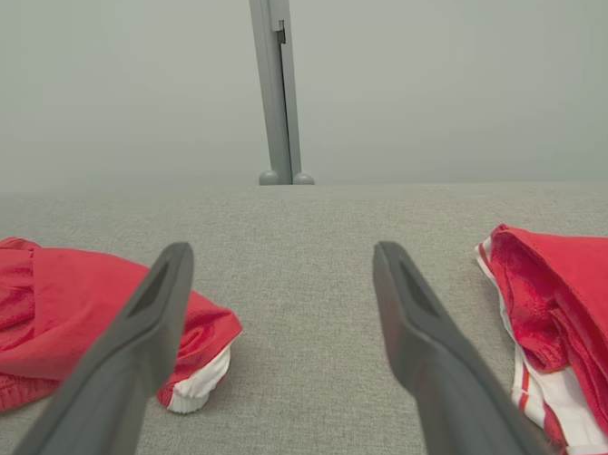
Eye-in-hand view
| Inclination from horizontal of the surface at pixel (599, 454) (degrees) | 16 |
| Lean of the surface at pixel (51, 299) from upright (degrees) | 49 |
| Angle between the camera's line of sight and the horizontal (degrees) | 33 |
